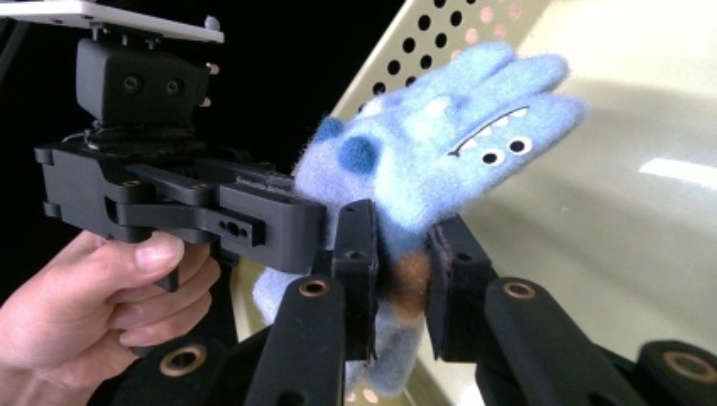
[request] Ranking point 169,208 and point 496,161 by distance from the camera, which comes out farther?
[reply] point 169,208
[request] What's the depth to point 259,166 in mm?
[reply] 171 millimetres
[request] How far from the camera would you say point 41,379 is in mm?
[reply] 173 millimetres
[request] If you stretched a string from point 496,161 straight to point 597,310, how long would it be in mm?
[reply] 110 millimetres
[request] What's the distance to point 560,288 from the camera position in mm?
[reply] 166 millimetres
[request] Camera distance of point 597,310 in mm?
[reply] 152 millimetres
